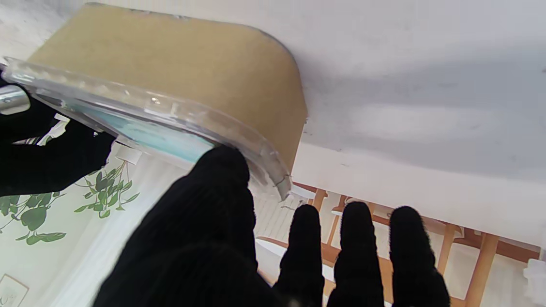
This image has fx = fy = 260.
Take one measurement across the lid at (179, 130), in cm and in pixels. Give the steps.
True span ≈ 16.1 cm
Edge pixels: (8, 66), (288, 171)
Apparent span = √((288 − 8)² + (171 − 66)²) = 299 px
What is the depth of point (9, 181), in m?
0.183
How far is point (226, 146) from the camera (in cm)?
11.1
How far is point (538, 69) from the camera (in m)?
0.098
